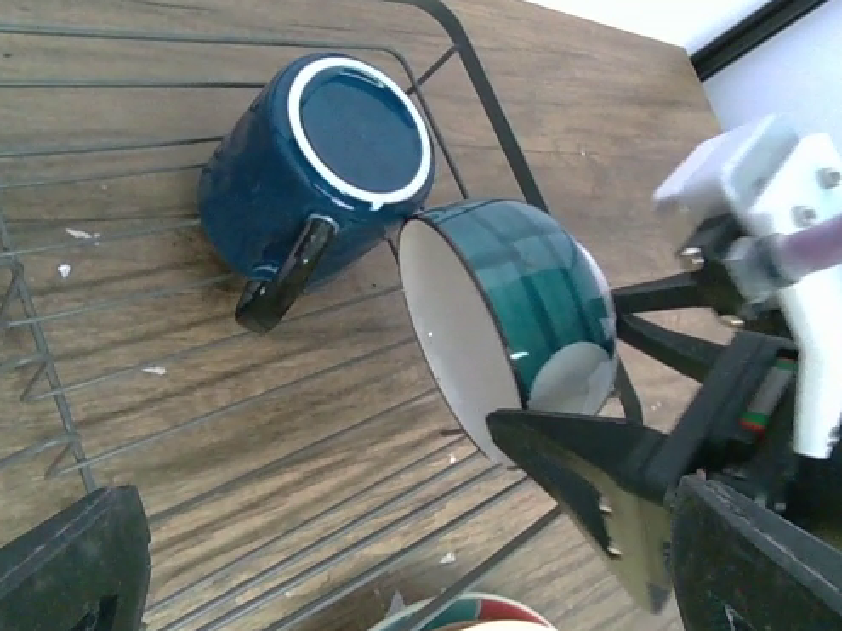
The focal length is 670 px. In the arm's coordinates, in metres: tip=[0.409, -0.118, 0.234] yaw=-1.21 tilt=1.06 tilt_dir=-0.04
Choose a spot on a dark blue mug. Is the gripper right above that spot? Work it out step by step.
Dark blue mug: pixel (322, 176)
Spot straight below the gripper: (86, 598)
Error right in the picture ≈ 0.032 m
Error up in the picture ≈ 0.142 m
Picture right, in the arm's axes = (cos(yaw), sin(yaw)) = (cos(-1.21), sin(-1.21)) = (0.353, -0.936)
Picture up, in the arm's axes = (-sin(yaw), cos(yaw)) = (0.936, 0.353)
Move = error right × picture right + error up × picture up = 0.032 × (0.353, -0.936) + 0.142 × (0.936, 0.353) = (0.144, 0.020) m
Target = tip + move = (0.409, -0.118) + (0.144, 0.020) = (0.553, -0.098) m
Distance to move = √(0.144² + 0.020²) = 0.145 m
Lined up (within 0.02 m)? 0.145 ≥ 0.02, so no
